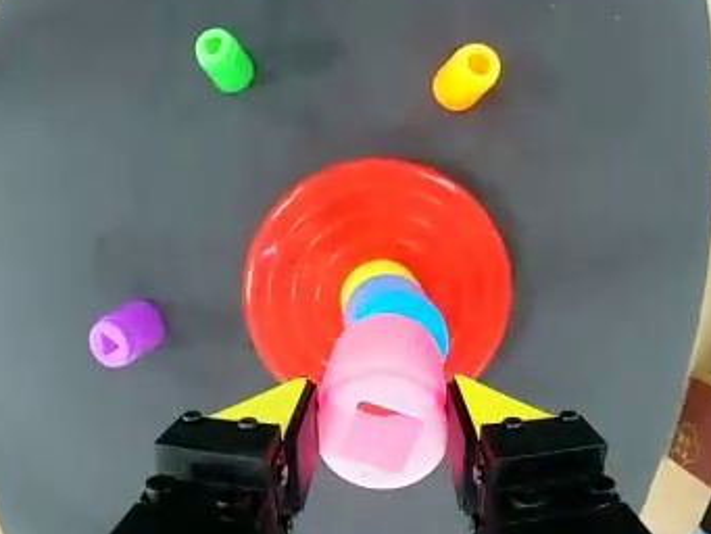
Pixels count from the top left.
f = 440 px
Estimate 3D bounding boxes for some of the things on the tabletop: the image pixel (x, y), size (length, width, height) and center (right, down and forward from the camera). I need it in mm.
1. green plastic cylinder: [219, 55]; [28, 27, 53]; [-82, -123, 246] mm
2. purple plastic cylinder: [136, 328]; [36, 33, 56]; [-150, 44, 265] mm
3. orange plastic cylinder: [468, 76]; [31, 30, 51]; [65, -113, 248] mm

